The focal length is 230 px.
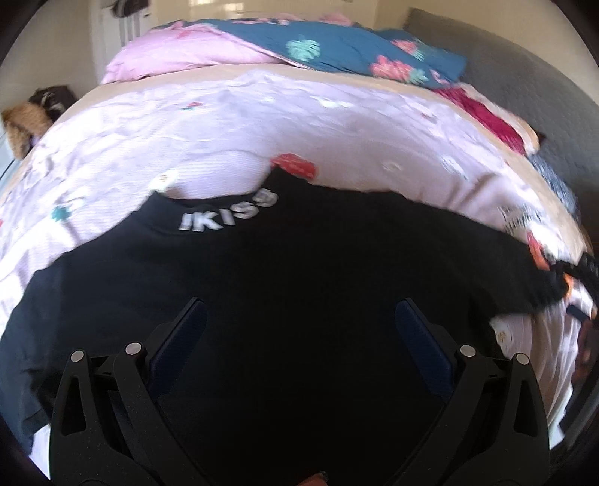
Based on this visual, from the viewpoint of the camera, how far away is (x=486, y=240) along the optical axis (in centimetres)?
21.9

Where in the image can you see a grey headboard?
(524, 86)

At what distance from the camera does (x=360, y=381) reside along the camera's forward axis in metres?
0.12

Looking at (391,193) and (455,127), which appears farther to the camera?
(455,127)

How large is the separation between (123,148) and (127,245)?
0.697 ft

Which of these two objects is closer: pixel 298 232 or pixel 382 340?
pixel 382 340

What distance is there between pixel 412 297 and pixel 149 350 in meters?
0.17

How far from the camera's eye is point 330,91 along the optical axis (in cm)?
42.1

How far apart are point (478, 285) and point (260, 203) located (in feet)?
0.74

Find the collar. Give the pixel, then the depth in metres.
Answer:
[228, 213], 0.200 metres

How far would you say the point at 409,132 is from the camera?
1.215 ft

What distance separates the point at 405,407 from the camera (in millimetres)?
112

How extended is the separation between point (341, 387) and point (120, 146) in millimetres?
416

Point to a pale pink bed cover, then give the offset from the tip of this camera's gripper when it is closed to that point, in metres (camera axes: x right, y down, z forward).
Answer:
(262, 123), offset (-0.056, -0.211, 0.191)

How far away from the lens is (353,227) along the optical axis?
0.20 metres

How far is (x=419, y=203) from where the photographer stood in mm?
242

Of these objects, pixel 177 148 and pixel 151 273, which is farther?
pixel 177 148

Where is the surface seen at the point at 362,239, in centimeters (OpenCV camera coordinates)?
(5.4, 0.1, 19.2)

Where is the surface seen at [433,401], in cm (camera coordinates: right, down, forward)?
(9.6, 11.7, 11.3)

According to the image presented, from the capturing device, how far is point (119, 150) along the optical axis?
0.26 meters
